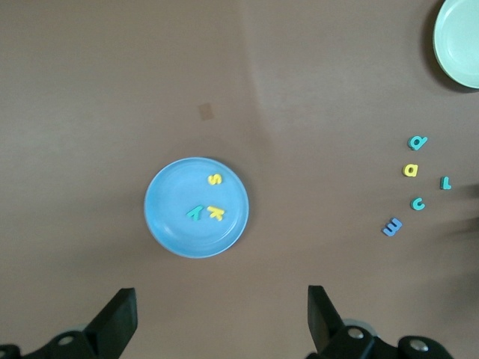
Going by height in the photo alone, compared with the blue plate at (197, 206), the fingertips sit lower.
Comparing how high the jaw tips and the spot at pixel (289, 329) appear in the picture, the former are higher.
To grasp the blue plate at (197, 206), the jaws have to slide left.
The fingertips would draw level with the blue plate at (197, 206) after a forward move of 41 cm.
